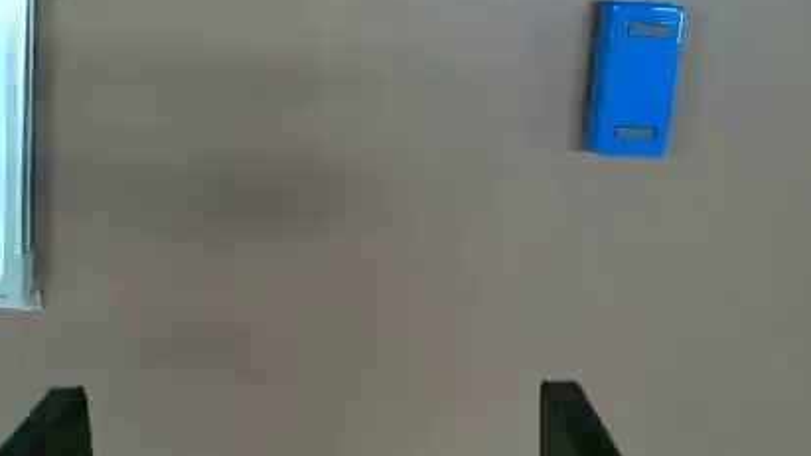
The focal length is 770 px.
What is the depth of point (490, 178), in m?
0.579
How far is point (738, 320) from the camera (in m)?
0.590
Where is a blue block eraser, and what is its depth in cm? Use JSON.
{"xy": [640, 32], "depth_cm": 52.4}
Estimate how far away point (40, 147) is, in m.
0.588
